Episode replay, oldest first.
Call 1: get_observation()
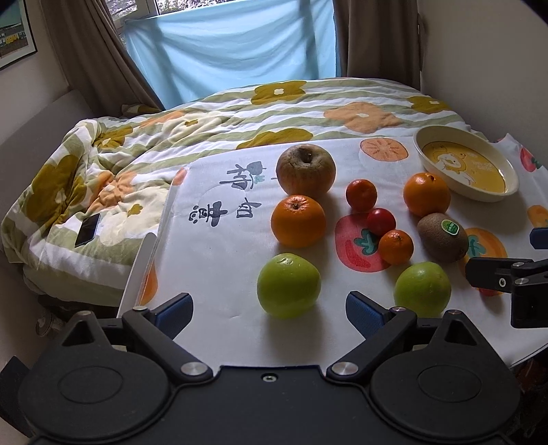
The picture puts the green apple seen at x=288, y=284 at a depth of 20.2 centimeters.
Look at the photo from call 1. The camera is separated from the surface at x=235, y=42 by 121.4 centimeters.
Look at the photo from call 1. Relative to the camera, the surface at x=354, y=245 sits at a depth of 26.8 centimeters.
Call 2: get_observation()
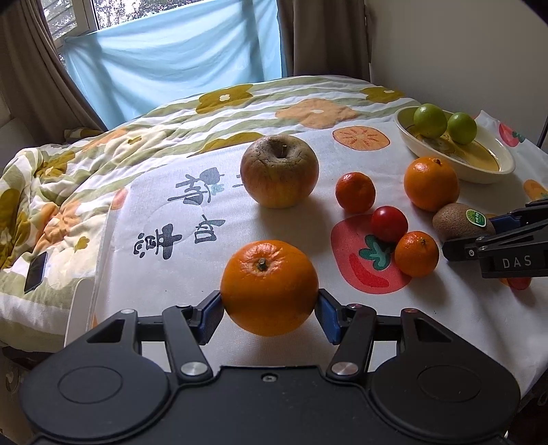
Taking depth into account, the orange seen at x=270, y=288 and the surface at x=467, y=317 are 16.1 centimeters apart.
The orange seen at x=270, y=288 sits 12.1 centimeters from the camera.
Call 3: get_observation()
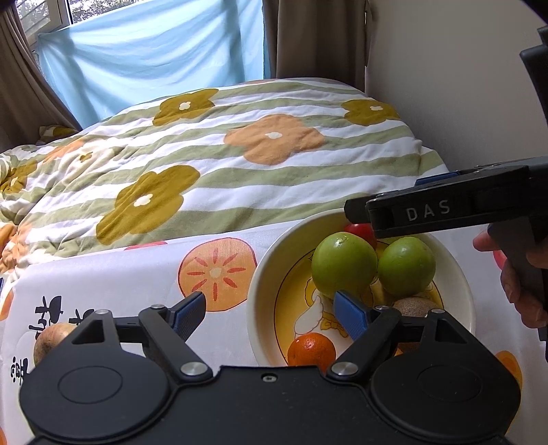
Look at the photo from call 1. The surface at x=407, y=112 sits 84.3 centimeters from the camera.
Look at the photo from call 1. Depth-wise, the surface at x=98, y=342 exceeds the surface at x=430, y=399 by 2.3 centimeters.
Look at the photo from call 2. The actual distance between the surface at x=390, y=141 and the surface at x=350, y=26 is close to 135.0 centimeters.
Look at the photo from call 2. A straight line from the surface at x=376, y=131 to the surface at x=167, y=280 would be 35.1 centimeters long.
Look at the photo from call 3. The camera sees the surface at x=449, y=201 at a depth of 10.7 centimeters.
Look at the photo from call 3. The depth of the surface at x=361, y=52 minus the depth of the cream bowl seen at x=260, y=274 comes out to 76.6 centimeters.
